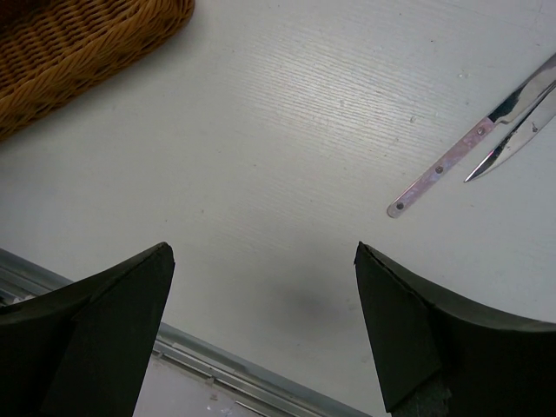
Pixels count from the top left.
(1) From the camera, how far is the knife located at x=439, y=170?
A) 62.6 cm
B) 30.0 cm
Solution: B
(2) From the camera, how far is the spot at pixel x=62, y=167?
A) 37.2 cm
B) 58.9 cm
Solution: A
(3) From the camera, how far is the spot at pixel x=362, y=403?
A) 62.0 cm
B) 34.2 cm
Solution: B
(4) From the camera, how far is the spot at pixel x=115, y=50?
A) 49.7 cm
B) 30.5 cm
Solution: B
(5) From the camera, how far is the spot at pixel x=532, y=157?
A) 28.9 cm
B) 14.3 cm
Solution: A
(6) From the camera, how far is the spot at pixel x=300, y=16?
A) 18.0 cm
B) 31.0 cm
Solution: B
